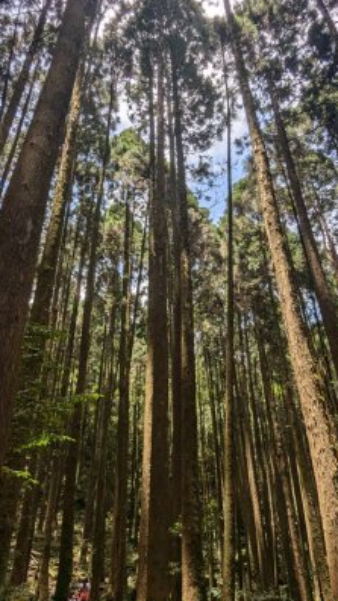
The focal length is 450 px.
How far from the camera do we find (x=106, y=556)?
2394 cm

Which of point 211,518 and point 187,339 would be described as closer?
point 187,339

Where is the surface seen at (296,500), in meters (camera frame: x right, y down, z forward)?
(5.83, 9.17, 20.08)

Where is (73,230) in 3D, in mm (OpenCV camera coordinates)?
(-4022, -2912, 19379)

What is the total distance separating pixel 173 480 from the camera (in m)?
13.0

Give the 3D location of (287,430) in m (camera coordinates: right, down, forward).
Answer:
(4.78, 5.28, 17.88)

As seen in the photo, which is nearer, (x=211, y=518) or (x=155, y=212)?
(x=155, y=212)

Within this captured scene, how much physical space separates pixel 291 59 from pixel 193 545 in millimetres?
12607

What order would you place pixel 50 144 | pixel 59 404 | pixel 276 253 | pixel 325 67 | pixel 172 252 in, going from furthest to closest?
pixel 172 252 → pixel 325 67 → pixel 276 253 → pixel 59 404 → pixel 50 144

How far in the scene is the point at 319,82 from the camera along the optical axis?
40.8ft

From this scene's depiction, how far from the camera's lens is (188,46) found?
48.2 feet

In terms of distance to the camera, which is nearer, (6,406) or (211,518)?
(6,406)

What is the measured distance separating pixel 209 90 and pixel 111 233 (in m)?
6.67

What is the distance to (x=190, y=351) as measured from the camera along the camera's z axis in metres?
10.9

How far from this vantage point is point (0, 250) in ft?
11.4

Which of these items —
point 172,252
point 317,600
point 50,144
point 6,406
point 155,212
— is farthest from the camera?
point 317,600

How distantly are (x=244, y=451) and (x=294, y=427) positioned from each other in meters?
3.64

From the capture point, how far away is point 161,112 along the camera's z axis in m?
12.4

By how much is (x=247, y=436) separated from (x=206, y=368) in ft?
22.1

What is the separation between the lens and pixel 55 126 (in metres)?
4.44

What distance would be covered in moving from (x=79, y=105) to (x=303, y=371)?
28.5 ft

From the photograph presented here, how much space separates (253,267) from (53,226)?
9.30 metres

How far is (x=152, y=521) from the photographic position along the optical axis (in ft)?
23.7
